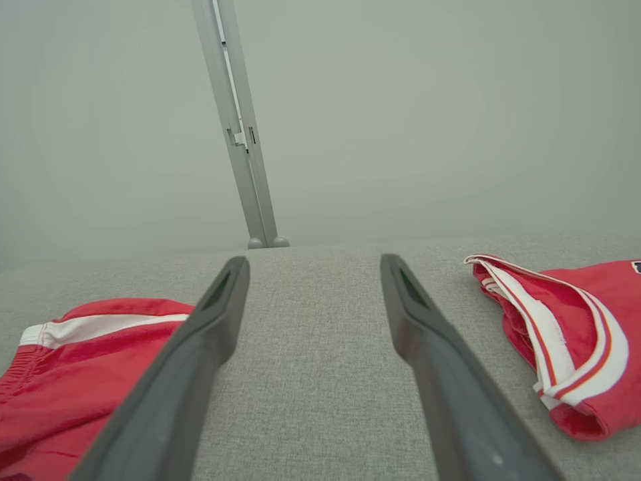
Please verify whether the lens is less than 8 cm from pixel (28, 435).
No.
Is pixel (101, 221) or the shorts at (69, 373) the nearer one?
The shorts at (69, 373).
What's the depth of pixel (11, 145) in this frame? Use cm.
77.0 cm.
If I'm looking through this camera, how far away is pixel (92, 137)? Use cm.
73.9 cm.
Pixel (406, 342) — depth? Use cm.
8.4 cm.
In this picture, how far from the camera is pixel (465, 56)? Use cm.
58.5 cm.
What is the distance between the camera and pixel (283, 31)? Use cm.
59.8 cm.
